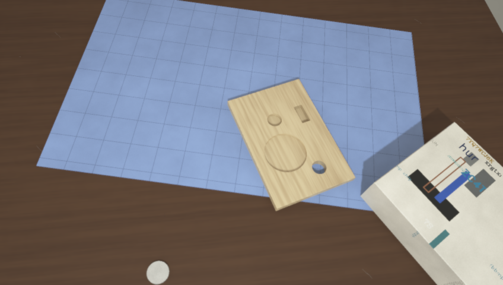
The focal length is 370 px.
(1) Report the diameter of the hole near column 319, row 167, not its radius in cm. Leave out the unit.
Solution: 1.6
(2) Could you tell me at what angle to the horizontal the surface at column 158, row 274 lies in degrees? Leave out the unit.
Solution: 0
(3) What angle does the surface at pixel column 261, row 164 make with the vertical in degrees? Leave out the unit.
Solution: 90
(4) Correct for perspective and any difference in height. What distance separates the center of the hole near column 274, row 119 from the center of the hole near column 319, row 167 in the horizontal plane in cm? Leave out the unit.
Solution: 7.8
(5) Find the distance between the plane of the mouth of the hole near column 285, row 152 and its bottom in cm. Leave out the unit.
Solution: 0.4
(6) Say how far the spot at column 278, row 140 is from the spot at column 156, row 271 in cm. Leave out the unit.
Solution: 19.2
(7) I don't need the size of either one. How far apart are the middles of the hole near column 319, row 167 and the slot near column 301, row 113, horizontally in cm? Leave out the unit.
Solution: 7.2
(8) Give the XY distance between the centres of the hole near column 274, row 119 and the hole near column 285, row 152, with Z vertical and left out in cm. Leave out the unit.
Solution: 4.4
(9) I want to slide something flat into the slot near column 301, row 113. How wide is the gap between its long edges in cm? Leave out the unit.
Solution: 1.1
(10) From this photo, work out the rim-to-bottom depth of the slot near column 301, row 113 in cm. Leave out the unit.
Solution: 0.7
